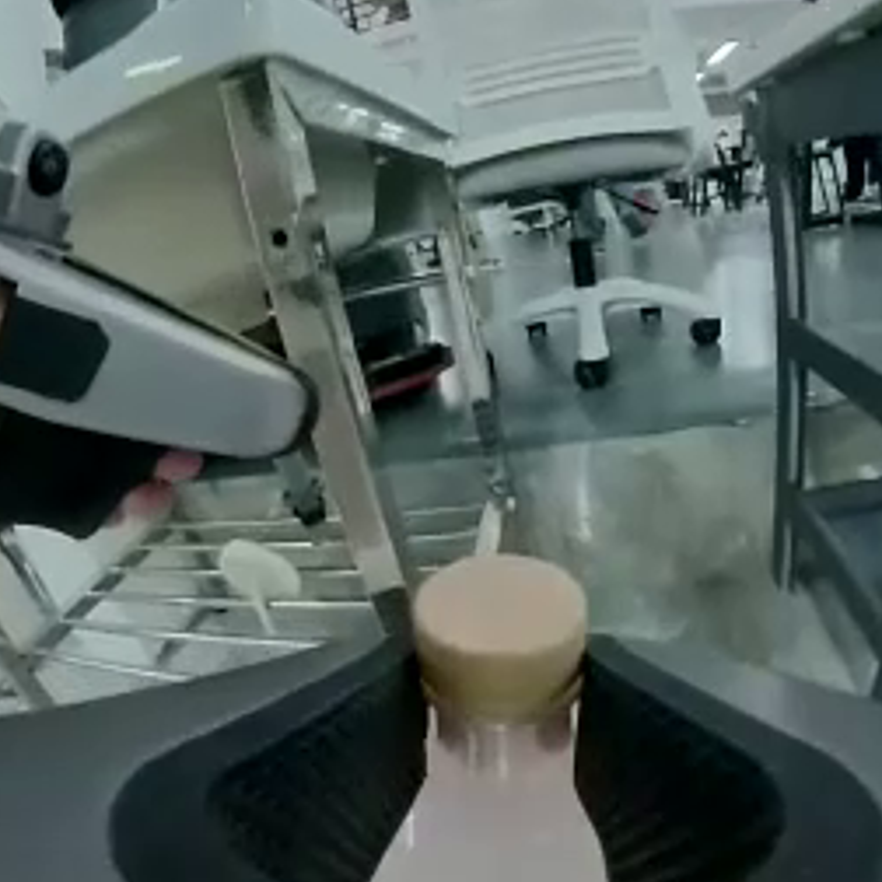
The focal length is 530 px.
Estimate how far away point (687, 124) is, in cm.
78.4
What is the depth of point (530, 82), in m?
0.842
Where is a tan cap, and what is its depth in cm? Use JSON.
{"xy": [495, 631], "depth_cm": 9.7}
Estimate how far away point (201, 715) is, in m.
0.063
